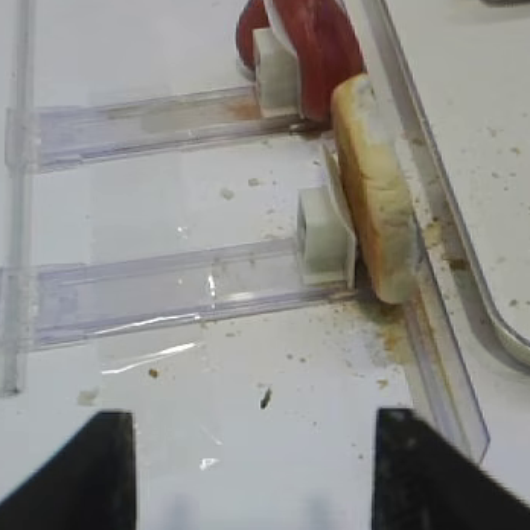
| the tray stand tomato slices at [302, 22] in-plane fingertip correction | right 2.5 centimetres and up 5.9 centimetres |
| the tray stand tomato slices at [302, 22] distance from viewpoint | 34.2 centimetres |
